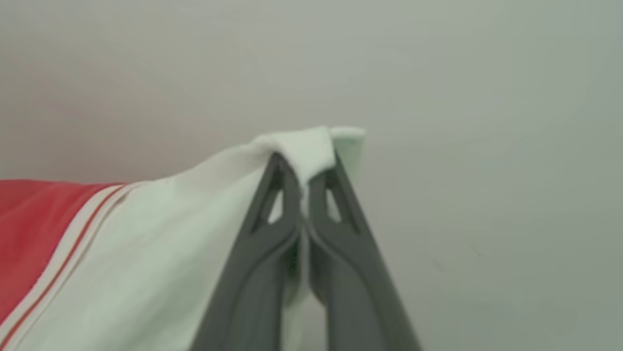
For this image, determine the depth of the spot at (280,32). Give it in meters.
0.333 m

how far is it the spot at (475,146) to the spot at (549,62)
Give it in meters.
0.074 m

What distance separates the spot at (88,113) from the spot at (288,109) in meters?
0.178 m

Measure how far the spot at (280,32) and the spot at (52,139) are from each other. Give it in meters.
0.240 m

From this vantage point, how far off is the spot at (52,139) in meters?
0.424 m

Depth reading at the spot at (549,62) in meters?
0.306 m

